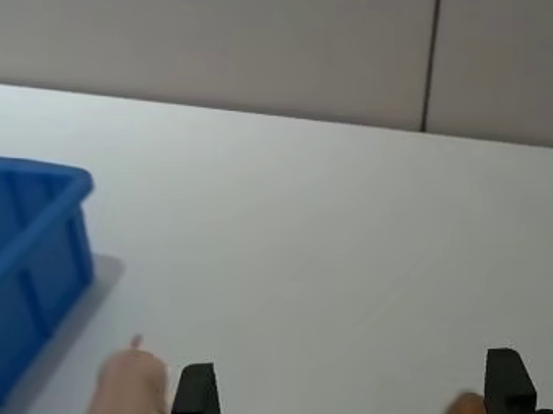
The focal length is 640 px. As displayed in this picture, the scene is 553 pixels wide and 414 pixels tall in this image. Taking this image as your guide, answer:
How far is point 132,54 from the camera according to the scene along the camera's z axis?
62.6 cm

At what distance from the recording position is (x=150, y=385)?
0.287 meters

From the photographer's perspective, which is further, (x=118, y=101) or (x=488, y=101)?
(x=118, y=101)

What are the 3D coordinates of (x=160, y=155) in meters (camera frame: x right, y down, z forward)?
(-0.096, -0.043, 0.551)

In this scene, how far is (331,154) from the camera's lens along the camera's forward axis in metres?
0.549

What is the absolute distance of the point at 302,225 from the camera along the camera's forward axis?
1.518 feet

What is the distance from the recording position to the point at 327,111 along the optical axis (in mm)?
606

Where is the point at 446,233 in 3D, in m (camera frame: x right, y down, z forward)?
(0.120, 0.019, 0.447)

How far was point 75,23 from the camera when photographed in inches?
24.55

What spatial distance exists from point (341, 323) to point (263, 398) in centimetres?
7.0

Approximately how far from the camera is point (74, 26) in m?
0.625

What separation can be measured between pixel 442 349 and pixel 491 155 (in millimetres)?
237

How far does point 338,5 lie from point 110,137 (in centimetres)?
22.9

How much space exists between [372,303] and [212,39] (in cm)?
31.8

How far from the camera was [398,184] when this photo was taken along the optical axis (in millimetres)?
503

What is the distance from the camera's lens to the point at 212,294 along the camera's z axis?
0.405 m

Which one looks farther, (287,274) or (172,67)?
(172,67)

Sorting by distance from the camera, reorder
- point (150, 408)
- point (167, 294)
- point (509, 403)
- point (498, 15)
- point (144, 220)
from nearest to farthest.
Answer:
point (509, 403), point (150, 408), point (167, 294), point (144, 220), point (498, 15)

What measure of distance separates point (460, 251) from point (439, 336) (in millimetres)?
84

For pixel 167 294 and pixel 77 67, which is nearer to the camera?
pixel 167 294

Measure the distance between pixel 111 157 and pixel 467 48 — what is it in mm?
314

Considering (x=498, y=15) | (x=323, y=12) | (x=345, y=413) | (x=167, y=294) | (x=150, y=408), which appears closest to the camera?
(x=150, y=408)

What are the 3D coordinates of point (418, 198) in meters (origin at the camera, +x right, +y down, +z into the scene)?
(0.109, -0.007, 0.486)
